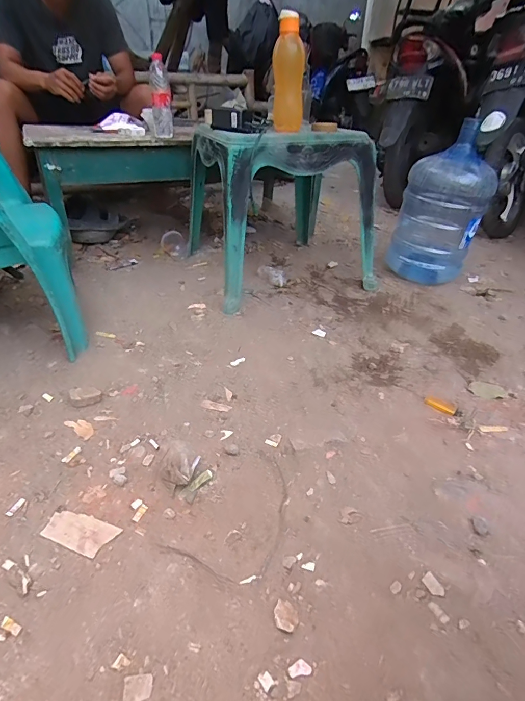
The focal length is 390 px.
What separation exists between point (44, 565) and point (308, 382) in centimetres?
57.5

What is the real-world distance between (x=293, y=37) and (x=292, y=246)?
73.1 centimetres

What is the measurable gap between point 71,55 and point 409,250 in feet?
4.739

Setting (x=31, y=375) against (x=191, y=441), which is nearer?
(x=191, y=441)

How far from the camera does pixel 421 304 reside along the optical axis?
1.186 meters

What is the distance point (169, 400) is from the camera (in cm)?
80.4

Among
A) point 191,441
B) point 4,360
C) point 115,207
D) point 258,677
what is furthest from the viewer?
point 115,207

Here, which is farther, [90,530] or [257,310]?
[257,310]

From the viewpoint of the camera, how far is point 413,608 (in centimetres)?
50.3

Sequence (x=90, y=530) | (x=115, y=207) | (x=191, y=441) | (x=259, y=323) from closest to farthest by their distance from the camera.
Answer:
1. (x=90, y=530)
2. (x=191, y=441)
3. (x=259, y=323)
4. (x=115, y=207)

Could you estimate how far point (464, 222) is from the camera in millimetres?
1186

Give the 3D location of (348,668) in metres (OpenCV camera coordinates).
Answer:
(0.101, 0.373, 0.453)

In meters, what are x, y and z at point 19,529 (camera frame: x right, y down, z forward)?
(-0.358, 0.263, 0.568)

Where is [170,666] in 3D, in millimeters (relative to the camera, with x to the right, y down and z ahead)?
(-107, 368, 450)

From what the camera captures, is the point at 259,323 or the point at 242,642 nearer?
the point at 242,642

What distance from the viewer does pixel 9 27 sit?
134.9 cm

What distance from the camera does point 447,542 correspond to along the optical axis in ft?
1.905

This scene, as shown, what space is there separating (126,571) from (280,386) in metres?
0.460

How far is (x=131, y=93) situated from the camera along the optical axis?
1.545 meters

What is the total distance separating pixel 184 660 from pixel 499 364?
35.19 inches

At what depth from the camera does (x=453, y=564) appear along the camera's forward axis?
0.548 meters

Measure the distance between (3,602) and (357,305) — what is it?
1043mm

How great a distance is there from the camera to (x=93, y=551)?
55.1 centimetres
